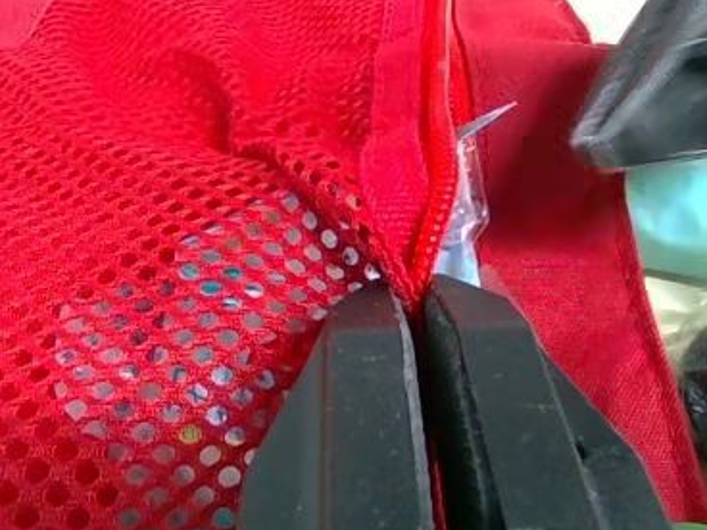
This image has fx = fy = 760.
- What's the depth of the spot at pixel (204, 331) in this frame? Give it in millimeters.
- Close to 99 millimeters.
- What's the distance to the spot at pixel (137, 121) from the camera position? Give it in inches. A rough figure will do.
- 5 inches from the camera.
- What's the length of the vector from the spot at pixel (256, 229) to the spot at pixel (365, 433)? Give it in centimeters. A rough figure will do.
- I get 5 centimeters.
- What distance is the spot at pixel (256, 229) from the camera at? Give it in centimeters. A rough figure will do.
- Approximately 11 centimeters.
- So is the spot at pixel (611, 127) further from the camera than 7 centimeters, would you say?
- yes
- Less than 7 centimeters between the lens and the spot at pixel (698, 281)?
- no
